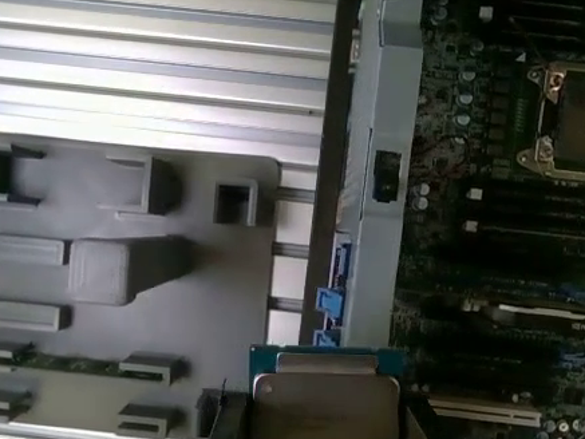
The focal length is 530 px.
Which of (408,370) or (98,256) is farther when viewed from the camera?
(408,370)

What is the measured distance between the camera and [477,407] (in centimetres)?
33.9

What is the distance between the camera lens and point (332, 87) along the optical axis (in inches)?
14.25

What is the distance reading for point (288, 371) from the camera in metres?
0.153

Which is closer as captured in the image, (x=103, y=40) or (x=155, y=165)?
(x=155, y=165)

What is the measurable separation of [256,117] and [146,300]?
6.00 inches

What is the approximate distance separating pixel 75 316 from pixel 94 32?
8.07 inches

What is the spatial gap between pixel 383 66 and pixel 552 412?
276 mm

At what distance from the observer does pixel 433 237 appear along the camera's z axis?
0.353 m

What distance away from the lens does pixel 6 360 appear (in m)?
0.357

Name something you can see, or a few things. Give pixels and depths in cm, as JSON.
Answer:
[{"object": "grey plastic fixture", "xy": [109, 287], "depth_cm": 23.6}]

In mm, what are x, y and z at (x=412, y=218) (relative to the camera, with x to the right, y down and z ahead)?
(80, 0, 355)

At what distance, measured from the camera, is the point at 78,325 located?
0.375 m

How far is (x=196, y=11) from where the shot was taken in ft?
1.256

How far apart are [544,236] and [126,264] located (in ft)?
0.878

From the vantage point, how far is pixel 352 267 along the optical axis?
0.212 m

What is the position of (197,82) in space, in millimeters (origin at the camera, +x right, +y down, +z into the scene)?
(-68, -97, 382)
